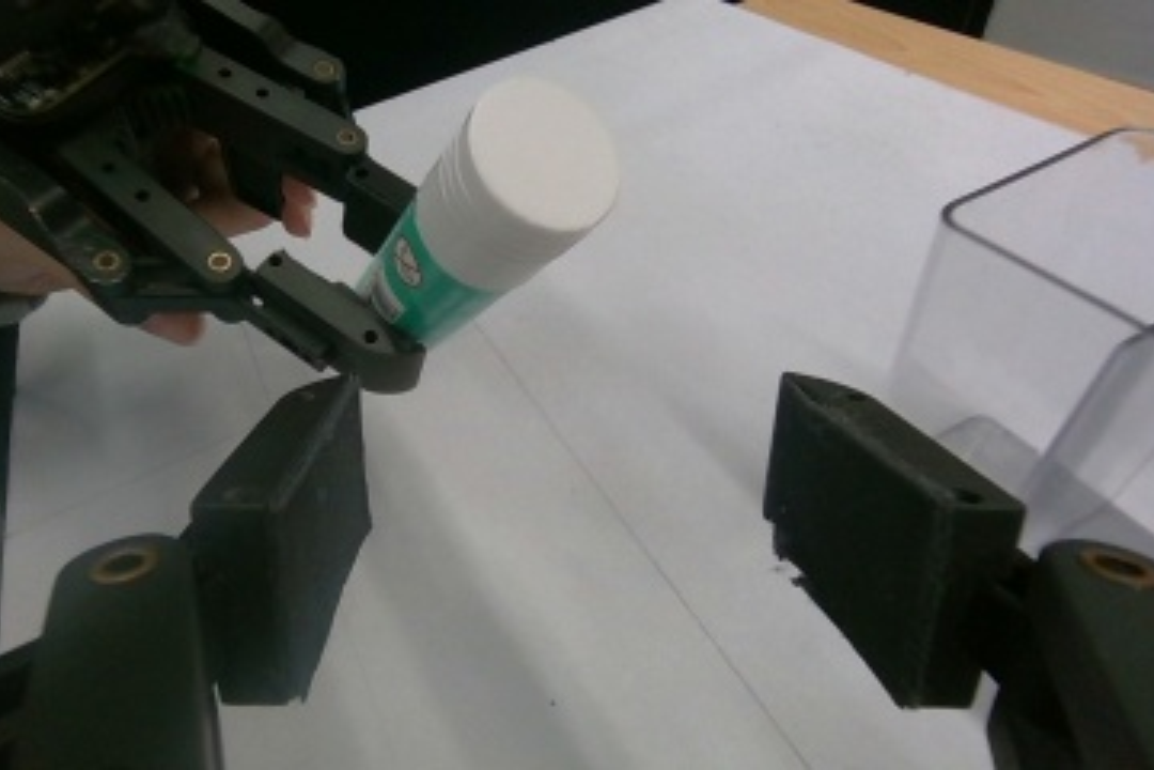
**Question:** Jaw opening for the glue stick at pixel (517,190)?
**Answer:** 2.5 centimeters.

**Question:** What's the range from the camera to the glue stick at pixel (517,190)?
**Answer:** 10.3 centimeters.

